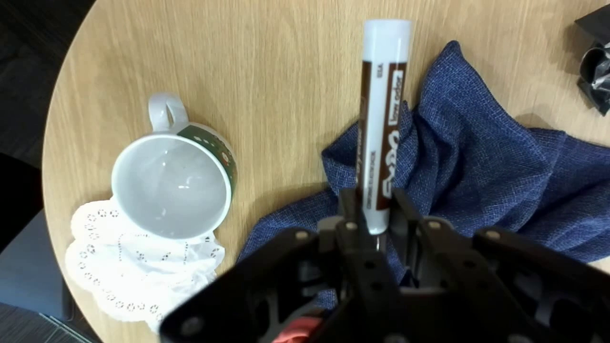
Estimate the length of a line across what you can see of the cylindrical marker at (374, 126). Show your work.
Physical size ≈ 1.6 cm
Edge pixels: (359, 125), (398, 128)
Size in the image = √((398 - 359)² + (128 - 125)²) = 39 px
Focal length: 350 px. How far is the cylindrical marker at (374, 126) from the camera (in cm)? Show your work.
Depth = focal length · physical size / size in the image = 350 · 1.6 / 39 = 14.4 cm
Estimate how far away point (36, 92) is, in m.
1.14
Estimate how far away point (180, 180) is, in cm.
42.9
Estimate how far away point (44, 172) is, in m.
0.44
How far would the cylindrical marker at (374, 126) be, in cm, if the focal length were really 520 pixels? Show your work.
Depth = focal length · physical size / size in the image = 520 · 1.6 / 39 = 21.3 cm
